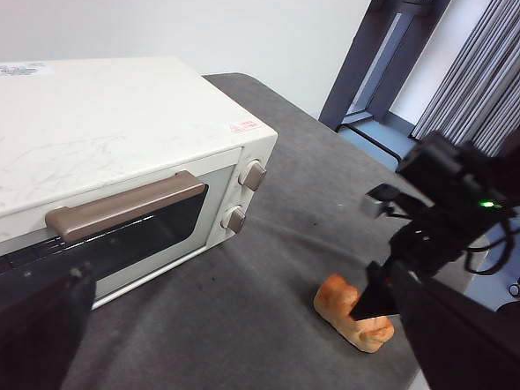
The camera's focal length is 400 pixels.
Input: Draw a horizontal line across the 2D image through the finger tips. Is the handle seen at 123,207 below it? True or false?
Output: false
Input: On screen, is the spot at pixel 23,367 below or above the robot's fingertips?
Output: below
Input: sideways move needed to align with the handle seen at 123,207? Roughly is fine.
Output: 4 inches left
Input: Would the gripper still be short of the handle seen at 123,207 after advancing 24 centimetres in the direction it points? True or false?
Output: false
